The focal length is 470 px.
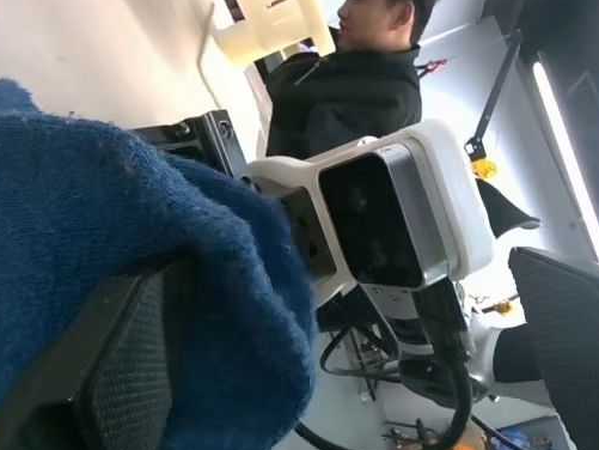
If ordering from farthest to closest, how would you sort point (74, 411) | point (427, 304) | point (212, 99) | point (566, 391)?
point (212, 99)
point (427, 304)
point (566, 391)
point (74, 411)

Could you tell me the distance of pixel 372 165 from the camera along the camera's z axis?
12.9cm

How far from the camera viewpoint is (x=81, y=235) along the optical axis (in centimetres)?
9.4

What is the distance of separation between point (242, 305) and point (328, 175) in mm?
62

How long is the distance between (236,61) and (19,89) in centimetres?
31.4

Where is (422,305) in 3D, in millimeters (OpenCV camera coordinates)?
(38, 25, 143)

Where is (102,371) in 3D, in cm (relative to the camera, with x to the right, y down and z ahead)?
(-2.5, 1.9, 6.1)

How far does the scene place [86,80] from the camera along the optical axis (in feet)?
0.64

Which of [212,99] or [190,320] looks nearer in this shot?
[190,320]

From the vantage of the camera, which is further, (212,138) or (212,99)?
(212,99)

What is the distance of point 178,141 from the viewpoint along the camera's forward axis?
152 millimetres

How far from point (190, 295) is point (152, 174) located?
0.083 feet

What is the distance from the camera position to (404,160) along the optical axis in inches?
4.96

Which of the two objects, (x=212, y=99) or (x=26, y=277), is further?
(x=212, y=99)

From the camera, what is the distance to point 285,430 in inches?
4.07

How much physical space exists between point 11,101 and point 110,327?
90mm

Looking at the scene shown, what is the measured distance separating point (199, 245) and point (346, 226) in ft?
0.21

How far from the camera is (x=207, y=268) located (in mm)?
97

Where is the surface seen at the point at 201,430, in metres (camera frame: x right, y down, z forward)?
(-0.021, 0.044, 0.100)

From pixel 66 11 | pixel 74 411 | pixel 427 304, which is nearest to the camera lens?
pixel 74 411

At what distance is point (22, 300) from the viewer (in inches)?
3.60

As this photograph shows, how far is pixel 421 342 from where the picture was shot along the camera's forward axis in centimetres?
29.7

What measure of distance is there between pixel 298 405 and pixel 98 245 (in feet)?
0.18
